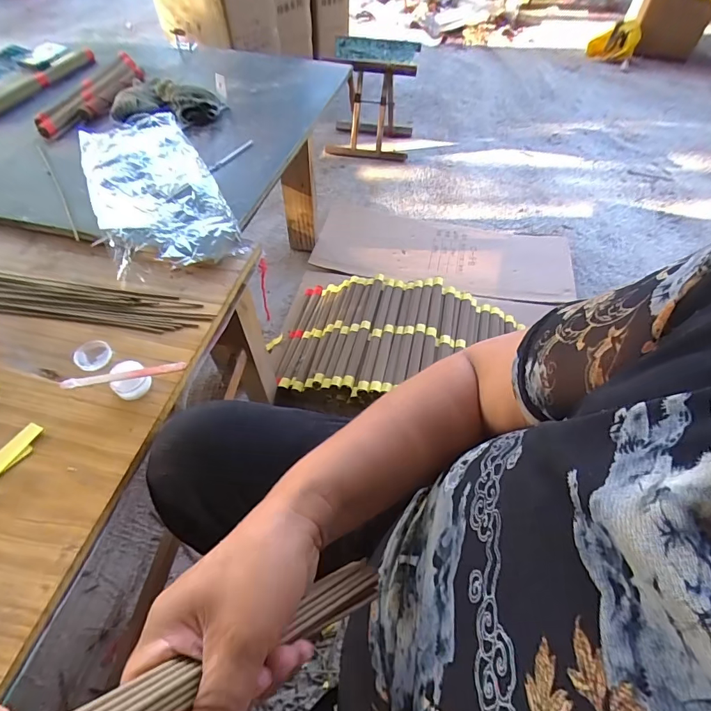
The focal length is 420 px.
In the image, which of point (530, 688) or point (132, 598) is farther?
point (132, 598)

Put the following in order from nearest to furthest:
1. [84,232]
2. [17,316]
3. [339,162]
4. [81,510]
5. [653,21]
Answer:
[81,510] → [17,316] → [84,232] → [339,162] → [653,21]

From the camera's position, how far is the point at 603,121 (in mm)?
1680

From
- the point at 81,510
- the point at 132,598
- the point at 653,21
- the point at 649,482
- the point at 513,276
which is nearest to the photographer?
the point at 649,482

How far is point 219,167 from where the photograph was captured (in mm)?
686

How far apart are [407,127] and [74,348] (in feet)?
5.222

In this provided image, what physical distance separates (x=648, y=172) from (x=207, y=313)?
1.662 meters

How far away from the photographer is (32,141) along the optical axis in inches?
29.51

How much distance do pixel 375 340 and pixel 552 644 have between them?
2.379 ft

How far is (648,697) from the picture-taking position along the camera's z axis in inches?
4.91

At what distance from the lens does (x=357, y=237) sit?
4.014ft

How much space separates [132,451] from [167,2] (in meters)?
2.162

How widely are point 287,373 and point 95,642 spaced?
556mm

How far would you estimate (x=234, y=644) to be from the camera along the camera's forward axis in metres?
0.183

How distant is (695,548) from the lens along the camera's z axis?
12.4 centimetres

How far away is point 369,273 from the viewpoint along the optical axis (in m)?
1.167

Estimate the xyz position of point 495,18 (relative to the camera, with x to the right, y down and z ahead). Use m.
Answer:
(0.749, -1.798, 2.230)

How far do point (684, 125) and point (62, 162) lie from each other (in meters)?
2.133

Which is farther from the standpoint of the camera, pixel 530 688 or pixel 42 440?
pixel 42 440

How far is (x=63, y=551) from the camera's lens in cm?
36.0

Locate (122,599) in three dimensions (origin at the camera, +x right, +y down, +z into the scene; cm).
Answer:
(-39.5, 41.3, 70.7)

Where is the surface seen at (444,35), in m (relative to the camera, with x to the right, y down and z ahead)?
(0.462, -1.669, 2.177)

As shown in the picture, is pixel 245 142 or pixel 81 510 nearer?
pixel 81 510
